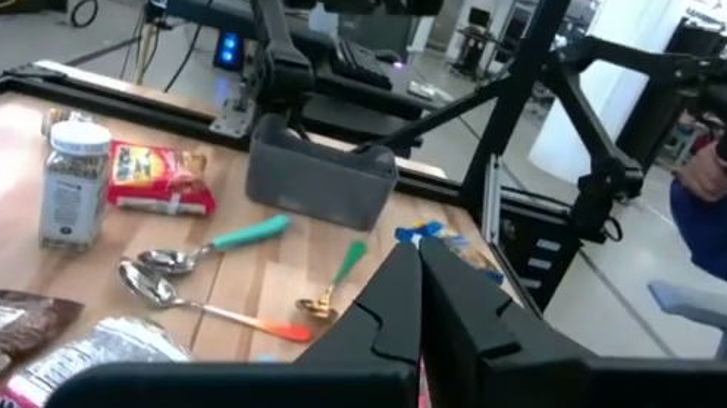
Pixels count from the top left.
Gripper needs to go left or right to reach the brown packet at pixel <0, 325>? left
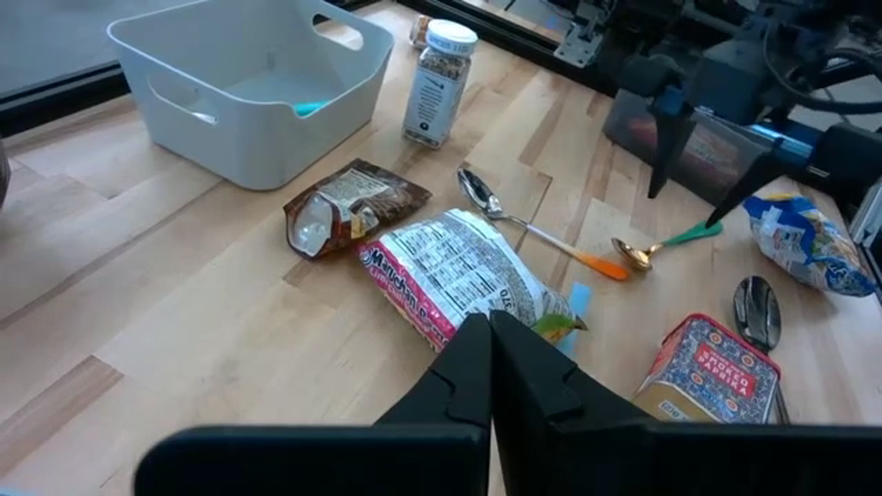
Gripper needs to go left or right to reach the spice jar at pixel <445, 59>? left
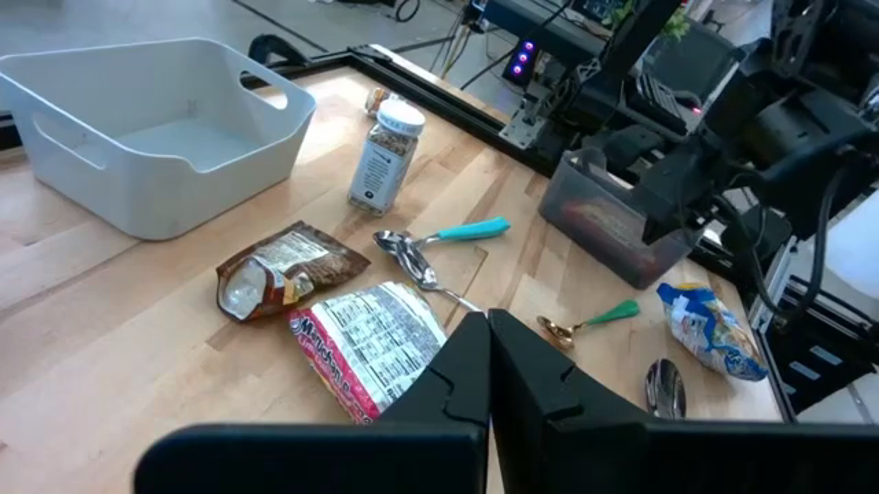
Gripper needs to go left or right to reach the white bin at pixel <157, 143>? left
